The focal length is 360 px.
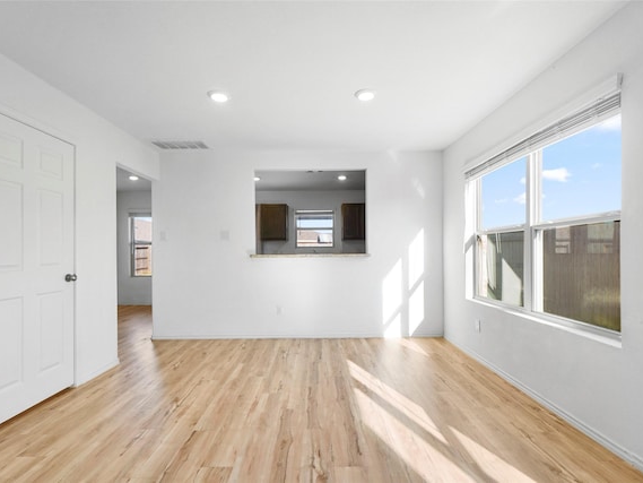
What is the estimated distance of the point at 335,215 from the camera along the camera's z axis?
7625mm

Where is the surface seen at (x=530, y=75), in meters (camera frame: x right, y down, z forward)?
(1.55, -1.24, 2.68)

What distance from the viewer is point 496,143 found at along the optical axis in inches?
131

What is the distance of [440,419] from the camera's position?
7.93 feet

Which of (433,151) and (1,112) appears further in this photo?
(433,151)

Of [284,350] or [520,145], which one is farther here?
[284,350]

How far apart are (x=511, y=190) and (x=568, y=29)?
1379 millimetres

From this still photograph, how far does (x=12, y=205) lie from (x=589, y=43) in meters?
3.86

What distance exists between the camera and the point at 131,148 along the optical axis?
3967mm

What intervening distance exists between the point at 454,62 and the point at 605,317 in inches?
75.1

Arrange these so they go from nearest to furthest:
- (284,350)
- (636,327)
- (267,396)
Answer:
1. (636,327)
2. (267,396)
3. (284,350)

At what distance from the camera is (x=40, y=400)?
2.63 m

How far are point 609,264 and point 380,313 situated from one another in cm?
282

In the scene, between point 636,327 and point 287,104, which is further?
point 287,104

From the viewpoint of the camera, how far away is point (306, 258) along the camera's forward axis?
15.5ft

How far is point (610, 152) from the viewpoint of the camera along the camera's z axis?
7.08 feet

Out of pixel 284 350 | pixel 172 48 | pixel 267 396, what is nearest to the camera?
pixel 172 48

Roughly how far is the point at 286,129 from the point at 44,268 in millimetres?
2524

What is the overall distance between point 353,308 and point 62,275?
3191 millimetres

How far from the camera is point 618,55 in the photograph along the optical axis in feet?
6.58

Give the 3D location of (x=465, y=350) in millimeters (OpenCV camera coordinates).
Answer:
(1590, 1205, 3990)

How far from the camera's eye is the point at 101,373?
3.32 metres

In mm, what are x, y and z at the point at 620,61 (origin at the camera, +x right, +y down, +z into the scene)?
(1643, -987, 1992)
